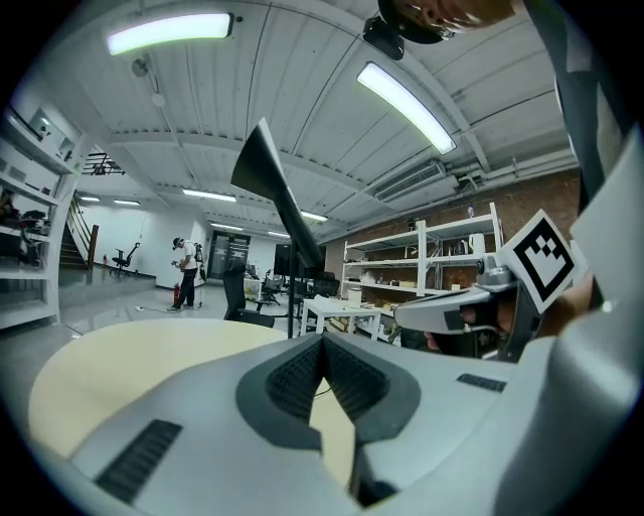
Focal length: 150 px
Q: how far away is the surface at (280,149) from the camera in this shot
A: 209.9 cm
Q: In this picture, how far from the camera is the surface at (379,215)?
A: 402.4 cm
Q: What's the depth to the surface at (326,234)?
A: 564.4 cm
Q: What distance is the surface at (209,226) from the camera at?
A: 492.9 cm
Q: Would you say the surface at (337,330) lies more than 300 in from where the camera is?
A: Nope
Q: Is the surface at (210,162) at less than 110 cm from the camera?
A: Nope
